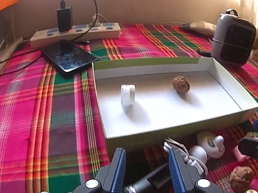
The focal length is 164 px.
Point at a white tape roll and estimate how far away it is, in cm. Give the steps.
Position in the image: (128, 94)
Edges: (128, 84), (128, 107)
Span in pixels = 107 − 84 = 23 px
True span ≈ 3.2 cm
Depth = focal length × true span ÷ span in pixels = 164 × 3.2 ÷ 23 = 22.8 cm
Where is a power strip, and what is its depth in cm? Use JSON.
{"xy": [75, 32], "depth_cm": 36.2}
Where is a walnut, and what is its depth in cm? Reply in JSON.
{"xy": [241, 178], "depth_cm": 14.3}
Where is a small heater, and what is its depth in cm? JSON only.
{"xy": [233, 39], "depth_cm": 32.7}
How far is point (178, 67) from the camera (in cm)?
30.2
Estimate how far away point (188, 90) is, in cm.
25.6
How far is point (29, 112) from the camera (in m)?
0.198
